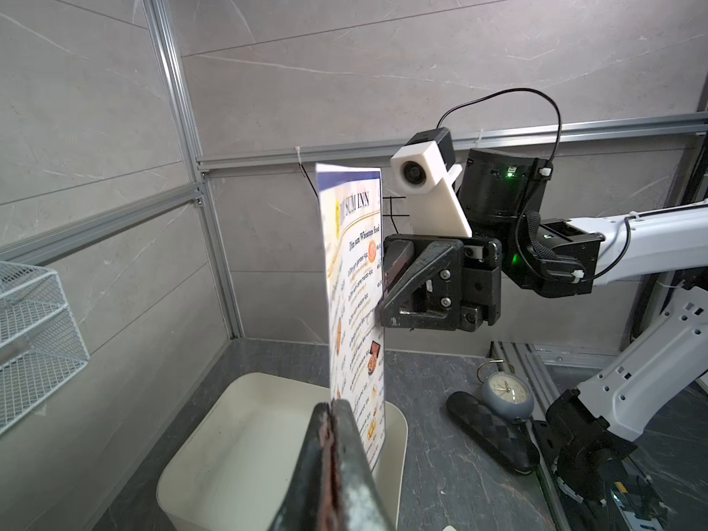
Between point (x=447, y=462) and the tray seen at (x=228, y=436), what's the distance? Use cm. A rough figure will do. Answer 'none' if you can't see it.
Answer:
About 41 centimetres.
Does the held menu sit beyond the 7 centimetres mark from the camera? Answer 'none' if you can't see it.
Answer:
Yes.
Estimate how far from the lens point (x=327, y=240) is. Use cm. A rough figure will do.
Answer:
Looks like 12 centimetres.
